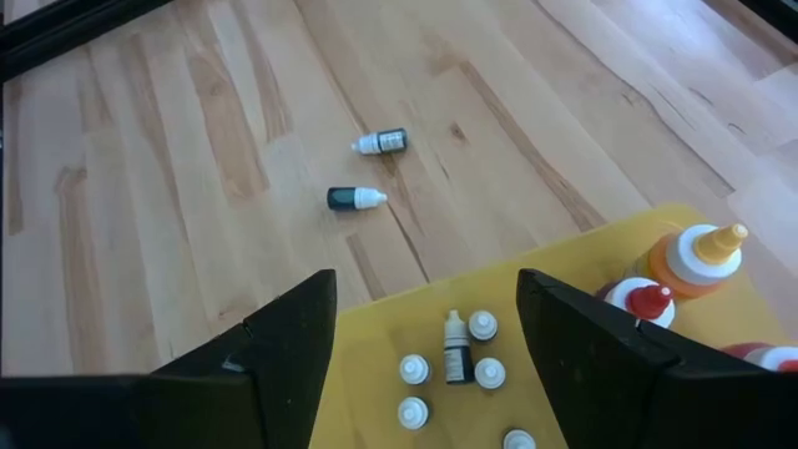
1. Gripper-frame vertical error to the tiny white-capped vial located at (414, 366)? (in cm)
11.5 down
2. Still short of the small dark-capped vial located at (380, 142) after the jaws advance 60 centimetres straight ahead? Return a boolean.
False
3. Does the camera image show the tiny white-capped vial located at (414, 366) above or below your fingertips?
Below
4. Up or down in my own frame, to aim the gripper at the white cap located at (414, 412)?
down
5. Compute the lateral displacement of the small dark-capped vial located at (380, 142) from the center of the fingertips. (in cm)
2.5 to the left
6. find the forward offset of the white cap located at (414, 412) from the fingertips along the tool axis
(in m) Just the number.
0.086
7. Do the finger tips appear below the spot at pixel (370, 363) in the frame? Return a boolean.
False
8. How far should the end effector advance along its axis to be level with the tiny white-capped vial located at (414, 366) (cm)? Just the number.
10.7
